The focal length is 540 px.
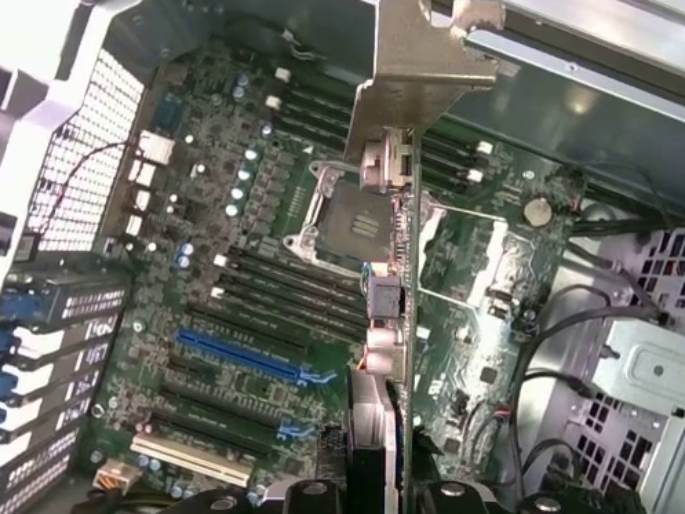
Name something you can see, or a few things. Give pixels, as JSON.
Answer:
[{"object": "gpu", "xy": [385, 332]}]

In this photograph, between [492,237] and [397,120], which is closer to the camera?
[397,120]

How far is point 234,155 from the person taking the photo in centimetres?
38.8

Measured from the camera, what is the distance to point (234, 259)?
0.382 meters

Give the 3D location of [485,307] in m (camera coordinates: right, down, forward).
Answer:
(0.103, 0.037, 0.388)

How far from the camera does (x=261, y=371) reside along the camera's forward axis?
1.268 ft

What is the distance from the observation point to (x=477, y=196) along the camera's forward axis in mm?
389

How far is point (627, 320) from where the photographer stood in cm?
31.2

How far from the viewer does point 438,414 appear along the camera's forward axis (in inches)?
15.30

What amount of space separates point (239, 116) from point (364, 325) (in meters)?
0.173

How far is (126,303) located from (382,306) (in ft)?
0.943

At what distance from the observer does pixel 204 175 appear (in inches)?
15.21

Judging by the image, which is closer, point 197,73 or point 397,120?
point 397,120

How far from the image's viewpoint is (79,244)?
1.081 feet

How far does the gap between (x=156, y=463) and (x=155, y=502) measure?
0.027 m

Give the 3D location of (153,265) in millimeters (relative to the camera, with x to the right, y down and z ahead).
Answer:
(-134, 6, 386)

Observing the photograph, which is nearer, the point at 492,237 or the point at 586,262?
the point at 492,237

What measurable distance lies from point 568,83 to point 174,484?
0.357 meters
